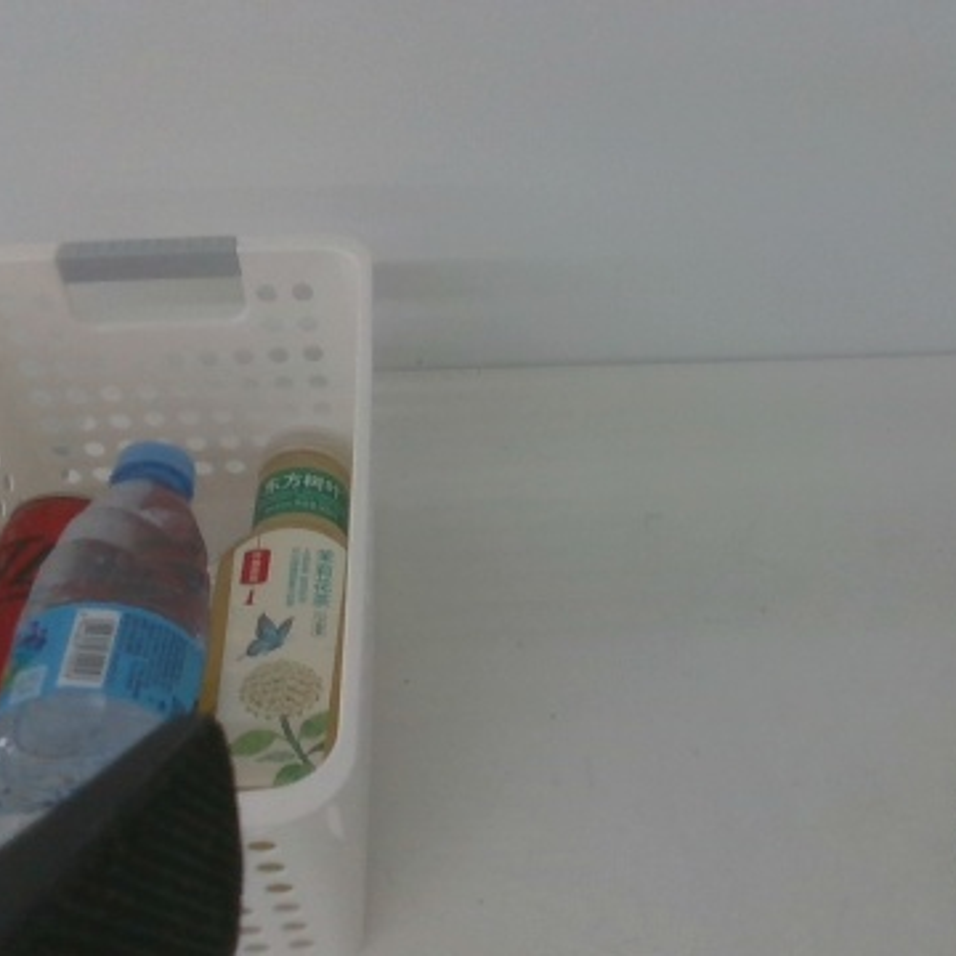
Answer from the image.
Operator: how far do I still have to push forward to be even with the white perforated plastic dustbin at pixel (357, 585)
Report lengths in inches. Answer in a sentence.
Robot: The along-axis distance from the fingertips to the white perforated plastic dustbin at pixel (357, 585) works out to 9.4 in.
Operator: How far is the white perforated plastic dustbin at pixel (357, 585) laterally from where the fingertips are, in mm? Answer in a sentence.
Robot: The lateral offset of the white perforated plastic dustbin at pixel (357, 585) from the gripper fingertips is 70 mm left.
